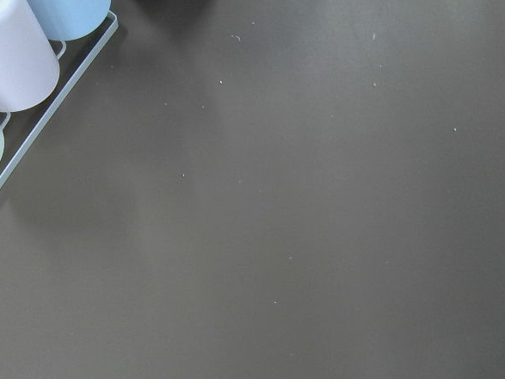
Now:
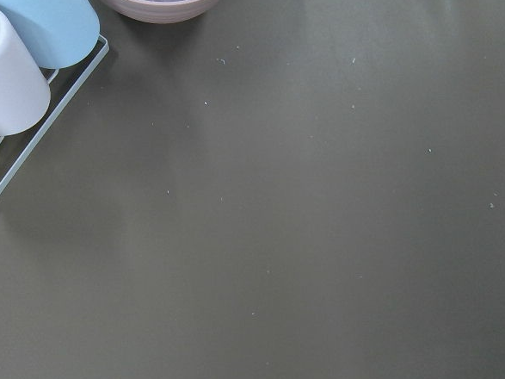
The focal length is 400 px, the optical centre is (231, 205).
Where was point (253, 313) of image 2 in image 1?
[275, 302]
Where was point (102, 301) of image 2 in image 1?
[116, 292]
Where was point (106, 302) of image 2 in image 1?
[120, 293]
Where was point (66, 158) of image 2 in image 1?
[75, 142]
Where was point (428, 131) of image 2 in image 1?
[453, 110]
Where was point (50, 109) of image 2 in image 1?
[58, 88]
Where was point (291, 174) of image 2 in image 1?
[311, 156]
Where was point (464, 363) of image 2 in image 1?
[497, 352]
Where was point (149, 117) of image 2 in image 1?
[161, 97]
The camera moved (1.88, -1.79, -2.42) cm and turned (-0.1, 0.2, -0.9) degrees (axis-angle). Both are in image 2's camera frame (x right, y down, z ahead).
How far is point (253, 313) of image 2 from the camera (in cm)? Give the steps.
Match in image 1: (275, 302)
Lens distortion: small
Corrected for the turn = (275, 302) rotated by (0.1, -0.2, 0.9) degrees = (272, 302)
Shift in x = 272 − 253 = 19 px
Pixels from centre = 272 − 231 = 41 px
Depth = (focal length × move right − pixels from centre × move ahead) / shift = (400 × 1.88 − 41 × (-2.42)) / 19 = (752 − (-99.22)) / 19 = 851.22 / 19 = 44.8 cm
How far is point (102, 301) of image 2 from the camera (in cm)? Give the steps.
Match in image 1: (116, 292)
Lens distortion: small
Corrected for the turn = (116, 292) rotated by (0.1, -0.2, 0.9) degrees = (113, 290)
Shift in x = 113 − 102 = 11 px
Pixels from centre = 113 − 231 = -118 px
Depth = (focal length × move right − pixels from centre × move ahead) / shift = (400 × 1.88 − (-118) × (-2.42)) / 11 = (752 − 285.56) / 11 = 466.44 / 11 = 42.4 cm
